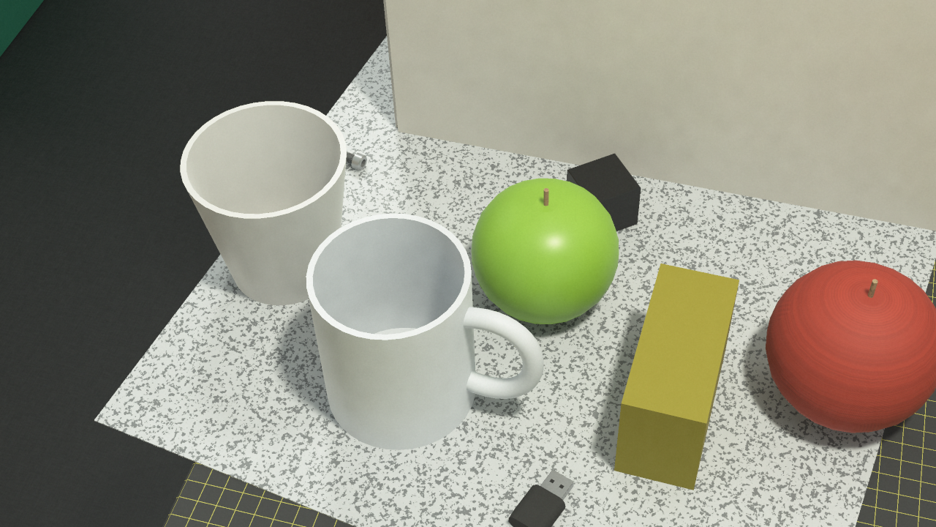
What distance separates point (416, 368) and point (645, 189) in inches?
8.64

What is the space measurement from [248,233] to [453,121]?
0.172 meters

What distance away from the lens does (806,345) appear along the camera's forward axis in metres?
0.595

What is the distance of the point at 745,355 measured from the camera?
26.31 inches

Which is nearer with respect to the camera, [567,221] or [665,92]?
[567,221]

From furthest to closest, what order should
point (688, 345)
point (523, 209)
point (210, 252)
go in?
point (210, 252), point (523, 209), point (688, 345)

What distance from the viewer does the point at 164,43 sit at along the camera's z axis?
6.627 ft

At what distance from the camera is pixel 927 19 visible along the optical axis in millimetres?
621

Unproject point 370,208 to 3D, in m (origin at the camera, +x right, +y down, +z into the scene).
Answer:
(-0.055, -0.031, 0.743)

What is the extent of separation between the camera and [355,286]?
64.5 centimetres

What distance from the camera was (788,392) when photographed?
0.613m

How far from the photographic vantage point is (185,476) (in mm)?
1511

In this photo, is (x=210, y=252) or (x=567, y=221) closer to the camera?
(x=567, y=221)

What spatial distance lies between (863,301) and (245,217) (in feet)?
0.956

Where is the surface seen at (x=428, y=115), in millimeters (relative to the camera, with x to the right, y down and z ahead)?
(-23, -87, 766)

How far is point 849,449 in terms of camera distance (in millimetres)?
630

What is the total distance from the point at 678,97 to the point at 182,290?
1.111m
